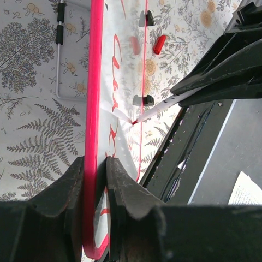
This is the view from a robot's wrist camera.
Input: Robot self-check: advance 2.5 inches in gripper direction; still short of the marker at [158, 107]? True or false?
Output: True.
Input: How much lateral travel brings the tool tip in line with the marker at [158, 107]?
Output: Right: 2.6 inches.
